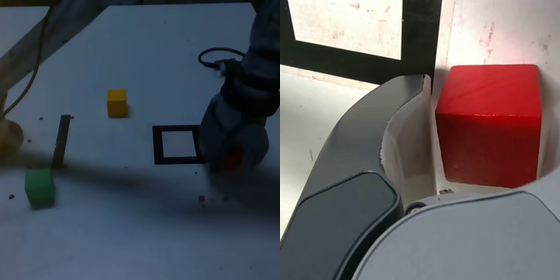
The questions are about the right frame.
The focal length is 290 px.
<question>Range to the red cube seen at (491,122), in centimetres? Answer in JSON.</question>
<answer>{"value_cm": 11.0}</answer>
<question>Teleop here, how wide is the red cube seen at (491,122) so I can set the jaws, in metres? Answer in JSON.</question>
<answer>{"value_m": 0.039}</answer>
